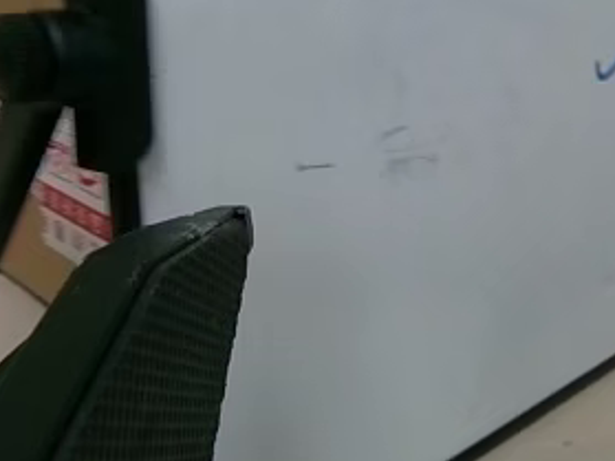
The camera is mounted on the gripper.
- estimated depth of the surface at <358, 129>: 16.8 cm.
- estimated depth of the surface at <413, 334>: 18.9 cm.
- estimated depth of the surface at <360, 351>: 18.0 cm.
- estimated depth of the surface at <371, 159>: 17.2 cm.
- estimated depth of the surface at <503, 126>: 19.9 cm.
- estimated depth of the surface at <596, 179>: 23.0 cm.
